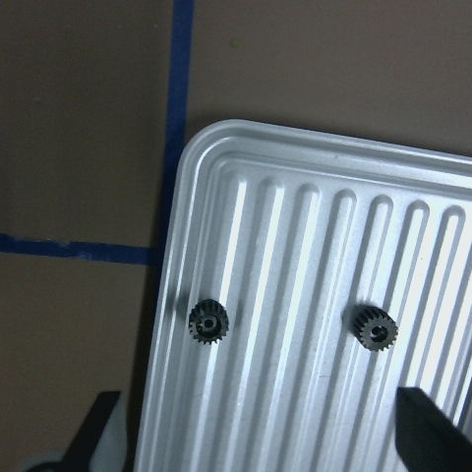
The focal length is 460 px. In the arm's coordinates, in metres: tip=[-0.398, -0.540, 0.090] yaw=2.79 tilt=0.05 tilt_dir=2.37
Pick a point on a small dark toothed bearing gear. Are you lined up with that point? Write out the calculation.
Small dark toothed bearing gear: at (208, 324)
Where the gripper would land: (238, 319)
Error right in the image ≈ -0.016 m
Error up in the image ≈ 0.001 m
Image right, in the arm's axes = (cos(yaw), sin(yaw)) = (cos(2.79), sin(2.79)) = (-0.939, 0.344)
Image up, in the arm's axes = (-sin(yaw), cos(yaw)) = (-0.344, -0.939)
Move = error right × image right + error up × image up = -0.016 × (-0.939, 0.344) + 0.001 × (-0.344, -0.939) = (0.015, -0.006) m
Target = tip + move = (-0.398, -0.540) + (0.015, -0.006) = (-0.383, -0.546) m
Distance to move = √(0.015² + (-0.006)²) = 0.016 m
Lined up (within 0.02 m)? 0.016 < 0.02, so yes
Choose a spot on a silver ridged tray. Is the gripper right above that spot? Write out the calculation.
Silver ridged tray: at (298, 225)
Where the gripper would land: (238, 319)
Error right in the image ≈ 0.032 m
Error up in the image ≈ 0.051 m
Image right, in the arm's axes = (cos(yaw), sin(yaw)) = (cos(2.79), sin(2.79)) = (-0.939, 0.344)
Image up, in the arm's axes = (-sin(yaw), cos(yaw)) = (-0.344, -0.939)
Move = error right × image right + error up × image up = 0.032 × (-0.939, 0.344) + 0.051 × (-0.344, -0.939) = (-0.048, -0.037) m
Target = tip + move = (-0.398, -0.540) + (-0.048, -0.037) = (-0.446, -0.577) m
Distance to move = √((-0.048)² + (-0.037)²) = 0.061 m
Lined up (within 0.02 m)? 0.061 ≥ 0.02, so no
